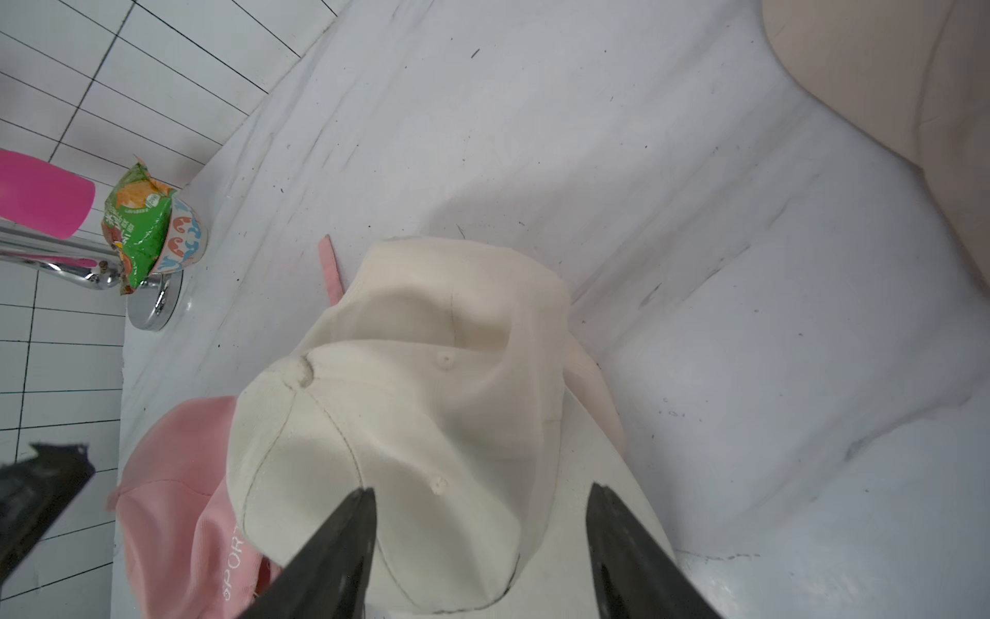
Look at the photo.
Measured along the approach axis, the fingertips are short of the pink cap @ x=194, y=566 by 6 cm.
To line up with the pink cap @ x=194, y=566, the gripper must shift left.
